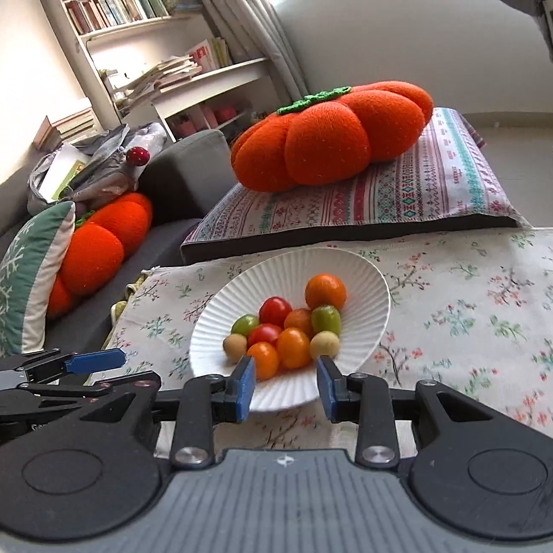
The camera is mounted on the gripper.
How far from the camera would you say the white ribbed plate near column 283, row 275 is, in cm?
38.9 cm
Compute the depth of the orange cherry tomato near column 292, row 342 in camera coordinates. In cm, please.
28.5 cm
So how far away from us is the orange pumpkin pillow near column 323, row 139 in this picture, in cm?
38.1 cm
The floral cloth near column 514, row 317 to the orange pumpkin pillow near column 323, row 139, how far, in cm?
31.3 cm
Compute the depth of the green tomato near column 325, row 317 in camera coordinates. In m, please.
0.290 m
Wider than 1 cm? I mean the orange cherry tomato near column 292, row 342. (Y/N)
Y
